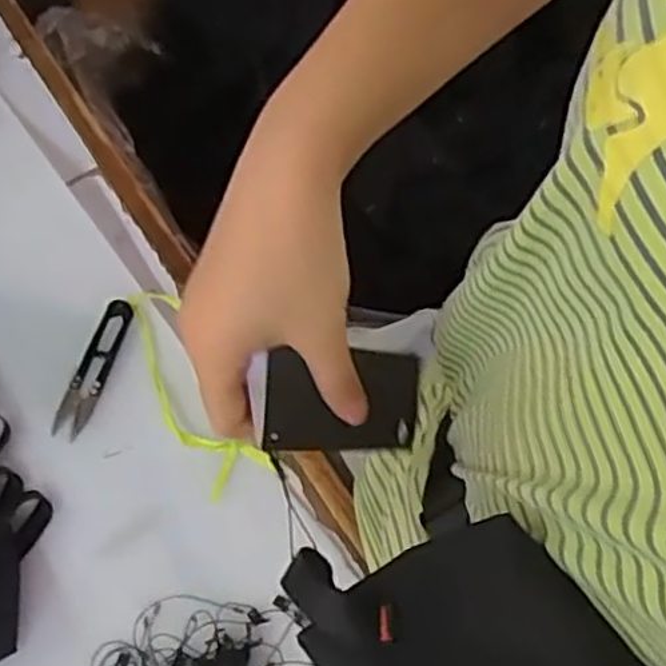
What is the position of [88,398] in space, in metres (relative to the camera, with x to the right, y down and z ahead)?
(-0.166, 0.047, 0.583)

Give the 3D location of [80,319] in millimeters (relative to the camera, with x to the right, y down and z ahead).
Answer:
(-177, -6, 610)

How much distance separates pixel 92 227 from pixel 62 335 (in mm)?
93

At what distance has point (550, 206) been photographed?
0.25 metres

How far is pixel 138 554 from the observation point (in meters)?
0.54

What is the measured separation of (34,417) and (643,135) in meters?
0.47

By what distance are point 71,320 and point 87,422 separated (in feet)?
0.26

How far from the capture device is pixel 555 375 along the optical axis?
11.19 inches

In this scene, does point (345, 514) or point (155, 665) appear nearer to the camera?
point (155, 665)

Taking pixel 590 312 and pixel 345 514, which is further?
pixel 345 514

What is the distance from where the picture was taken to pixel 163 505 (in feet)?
1.82

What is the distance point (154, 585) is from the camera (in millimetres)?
534

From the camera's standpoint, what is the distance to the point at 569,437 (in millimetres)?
277

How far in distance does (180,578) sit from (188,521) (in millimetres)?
38

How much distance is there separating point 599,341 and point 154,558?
0.38 m

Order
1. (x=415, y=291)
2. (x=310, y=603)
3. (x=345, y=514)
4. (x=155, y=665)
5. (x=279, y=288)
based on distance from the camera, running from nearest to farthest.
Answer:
(x=310, y=603), (x=279, y=288), (x=155, y=665), (x=345, y=514), (x=415, y=291)

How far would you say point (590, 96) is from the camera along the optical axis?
0.738ft

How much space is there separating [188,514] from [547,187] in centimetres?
38.0

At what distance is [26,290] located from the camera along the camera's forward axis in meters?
0.63

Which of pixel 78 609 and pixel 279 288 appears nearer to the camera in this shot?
pixel 279 288

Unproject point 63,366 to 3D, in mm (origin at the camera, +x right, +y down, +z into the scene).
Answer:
(-186, 26, 596)

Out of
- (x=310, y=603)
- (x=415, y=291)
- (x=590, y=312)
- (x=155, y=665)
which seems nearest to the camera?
(x=590, y=312)

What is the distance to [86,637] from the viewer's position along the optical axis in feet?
1.70
